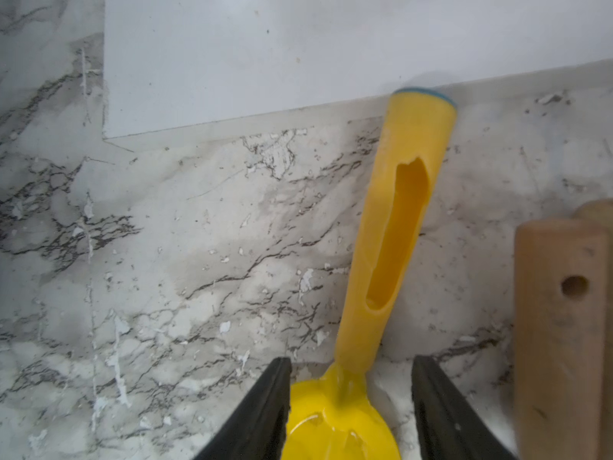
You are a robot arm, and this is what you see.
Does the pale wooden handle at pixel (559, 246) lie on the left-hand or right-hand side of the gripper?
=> Right
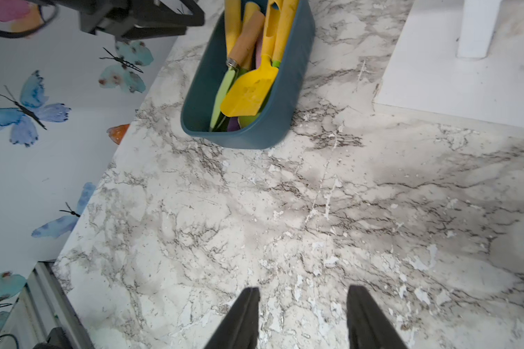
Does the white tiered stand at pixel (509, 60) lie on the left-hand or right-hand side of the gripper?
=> Right
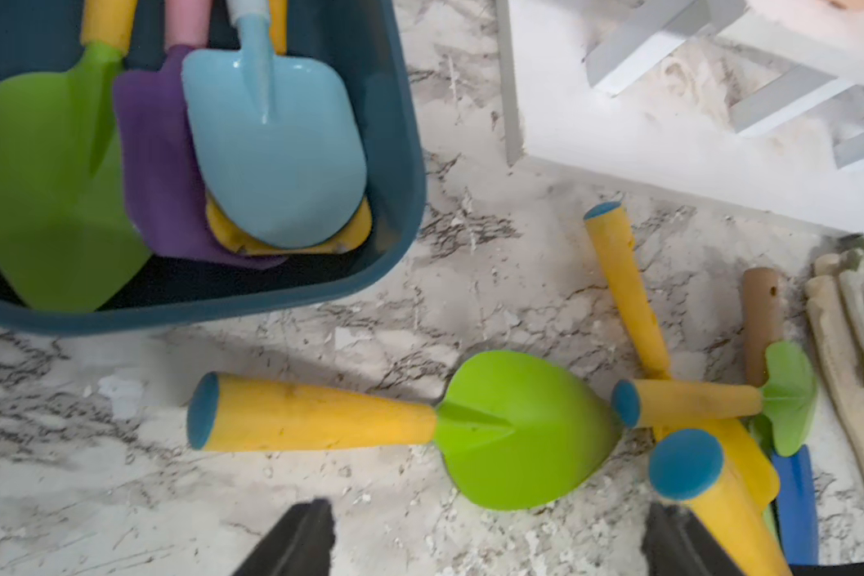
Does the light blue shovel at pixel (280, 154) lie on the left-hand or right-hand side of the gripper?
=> Left
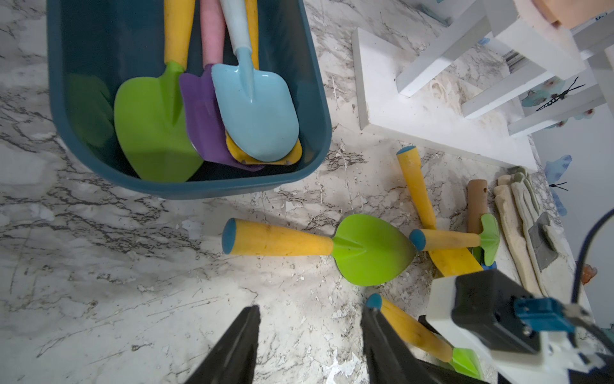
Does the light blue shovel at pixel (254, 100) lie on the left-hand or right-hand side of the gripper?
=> Left
